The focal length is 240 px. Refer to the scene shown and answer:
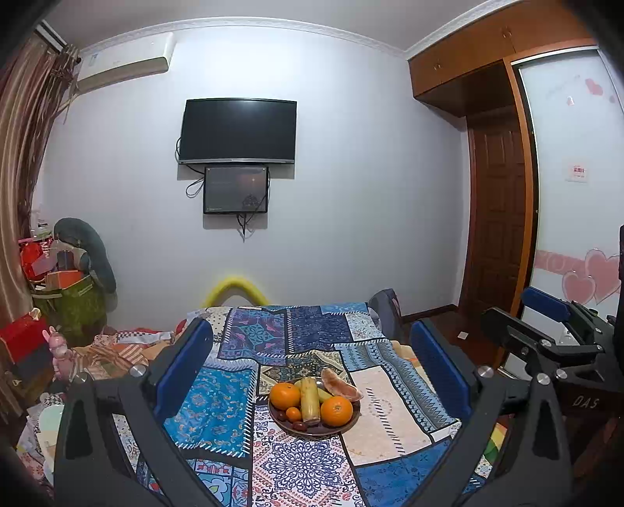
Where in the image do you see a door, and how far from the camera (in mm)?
(499, 218), 1611 mm

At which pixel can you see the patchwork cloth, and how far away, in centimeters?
[242, 394], 44.8 centimeters

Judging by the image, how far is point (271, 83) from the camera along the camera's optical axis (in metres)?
1.33

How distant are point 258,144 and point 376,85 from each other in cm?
109.5

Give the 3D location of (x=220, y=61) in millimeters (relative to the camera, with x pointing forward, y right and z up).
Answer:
(1182, -638, 1312)

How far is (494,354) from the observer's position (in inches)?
53.36

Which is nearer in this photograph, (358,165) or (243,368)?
(243,368)

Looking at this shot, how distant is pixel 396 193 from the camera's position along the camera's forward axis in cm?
173.9

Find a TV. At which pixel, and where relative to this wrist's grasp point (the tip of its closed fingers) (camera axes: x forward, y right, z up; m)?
(238, 130), offset (1.133, -0.448, 0.761)

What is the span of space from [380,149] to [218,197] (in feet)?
3.91

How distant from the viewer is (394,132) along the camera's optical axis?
165.6cm

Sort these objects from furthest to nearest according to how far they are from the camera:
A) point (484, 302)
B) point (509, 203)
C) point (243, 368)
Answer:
point (484, 302)
point (509, 203)
point (243, 368)

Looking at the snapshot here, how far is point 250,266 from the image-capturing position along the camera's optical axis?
151.1 centimetres

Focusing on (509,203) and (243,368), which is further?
(509,203)

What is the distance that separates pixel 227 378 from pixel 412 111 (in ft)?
7.14

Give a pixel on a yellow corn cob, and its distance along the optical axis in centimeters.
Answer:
[311, 398], 41.1 centimeters

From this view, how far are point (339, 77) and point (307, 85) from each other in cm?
27.9

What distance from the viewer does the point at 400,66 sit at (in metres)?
1.57

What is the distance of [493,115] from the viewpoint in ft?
4.75

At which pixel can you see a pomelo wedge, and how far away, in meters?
(340,383), 0.438 meters

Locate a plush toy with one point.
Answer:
(60,353)

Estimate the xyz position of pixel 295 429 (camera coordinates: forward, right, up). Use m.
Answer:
(0.361, -0.033, -0.336)

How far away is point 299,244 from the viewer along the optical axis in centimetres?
158.1
